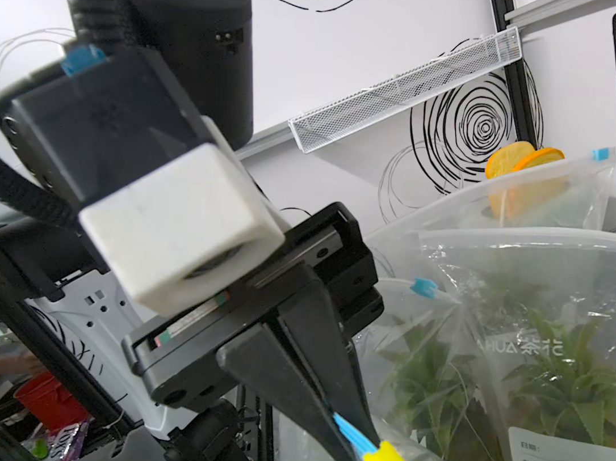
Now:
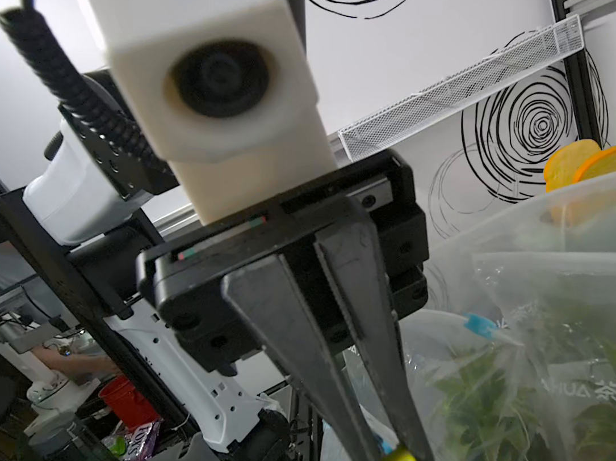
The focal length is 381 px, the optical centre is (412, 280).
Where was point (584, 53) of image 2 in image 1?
[522, 63]
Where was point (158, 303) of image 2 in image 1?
moved
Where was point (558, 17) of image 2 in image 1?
[500, 28]
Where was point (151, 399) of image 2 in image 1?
[79, 396]
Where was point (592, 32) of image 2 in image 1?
[529, 44]
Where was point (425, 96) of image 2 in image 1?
[375, 92]
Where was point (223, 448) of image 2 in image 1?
[163, 435]
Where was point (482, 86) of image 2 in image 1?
[430, 86]
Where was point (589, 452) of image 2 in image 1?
[518, 403]
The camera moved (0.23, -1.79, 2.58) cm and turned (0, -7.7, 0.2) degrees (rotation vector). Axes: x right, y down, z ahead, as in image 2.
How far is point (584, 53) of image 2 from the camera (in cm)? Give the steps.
Match in image 1: (522, 63)
Lens distortion: small, but non-square pixels can throw off triangulation
Depth by eye ~ 73.3 cm
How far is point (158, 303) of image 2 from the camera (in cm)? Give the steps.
Match in image 1: it moved, so can't triangulate
Depth by eye ~ 11.5 cm
